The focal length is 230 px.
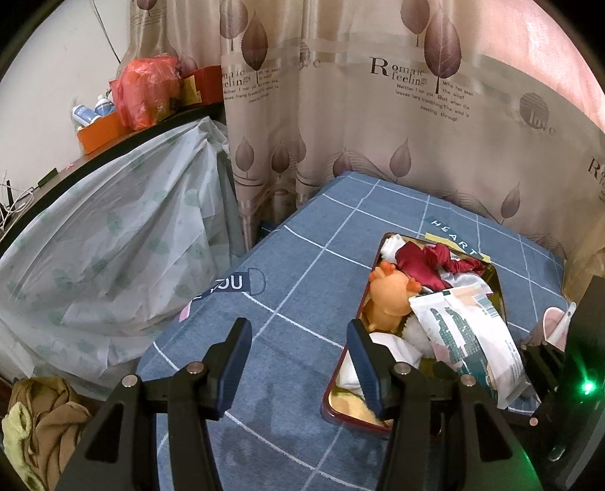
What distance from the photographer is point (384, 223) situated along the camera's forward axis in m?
0.385

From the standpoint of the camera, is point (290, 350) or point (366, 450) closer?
point (366, 450)

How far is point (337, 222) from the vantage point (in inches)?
15.17

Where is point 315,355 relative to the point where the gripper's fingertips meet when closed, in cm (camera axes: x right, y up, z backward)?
(1.8, -6.5, -9.6)

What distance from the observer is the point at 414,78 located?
31.0 cm

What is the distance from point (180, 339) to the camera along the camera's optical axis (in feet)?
0.761

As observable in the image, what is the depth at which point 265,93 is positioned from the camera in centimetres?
45.4

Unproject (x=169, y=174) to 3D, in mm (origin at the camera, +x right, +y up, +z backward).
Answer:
(-347, 230, -526)

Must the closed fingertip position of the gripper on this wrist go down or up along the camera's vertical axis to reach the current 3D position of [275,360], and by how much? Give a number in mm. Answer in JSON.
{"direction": "down", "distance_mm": 69}

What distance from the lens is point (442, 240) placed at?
1.142ft

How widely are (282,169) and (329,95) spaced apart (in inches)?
11.38

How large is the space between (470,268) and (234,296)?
0.932 ft

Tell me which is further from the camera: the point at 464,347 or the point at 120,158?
the point at 120,158

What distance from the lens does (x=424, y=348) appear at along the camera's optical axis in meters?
0.186

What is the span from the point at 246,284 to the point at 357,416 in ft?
0.662

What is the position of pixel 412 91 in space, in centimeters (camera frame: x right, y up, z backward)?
(22.9, 33.7, -33.2)

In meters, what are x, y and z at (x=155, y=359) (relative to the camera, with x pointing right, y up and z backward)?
(-0.163, -0.113, -0.211)

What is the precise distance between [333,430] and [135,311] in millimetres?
639

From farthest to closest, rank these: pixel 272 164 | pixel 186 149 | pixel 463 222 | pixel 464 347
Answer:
pixel 272 164, pixel 186 149, pixel 463 222, pixel 464 347

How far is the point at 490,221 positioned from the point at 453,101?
0.907 feet

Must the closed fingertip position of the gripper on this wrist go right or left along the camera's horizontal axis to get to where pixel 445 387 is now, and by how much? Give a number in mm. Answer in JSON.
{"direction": "right", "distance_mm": 55}

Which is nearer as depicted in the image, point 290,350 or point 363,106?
point 290,350

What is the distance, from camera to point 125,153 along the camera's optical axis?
16.34 inches

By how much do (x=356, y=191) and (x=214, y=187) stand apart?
40.3cm

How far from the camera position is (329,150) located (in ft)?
1.734

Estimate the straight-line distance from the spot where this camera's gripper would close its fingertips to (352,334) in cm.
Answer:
3.6

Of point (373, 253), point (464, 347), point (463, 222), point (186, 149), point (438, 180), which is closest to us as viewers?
point (464, 347)
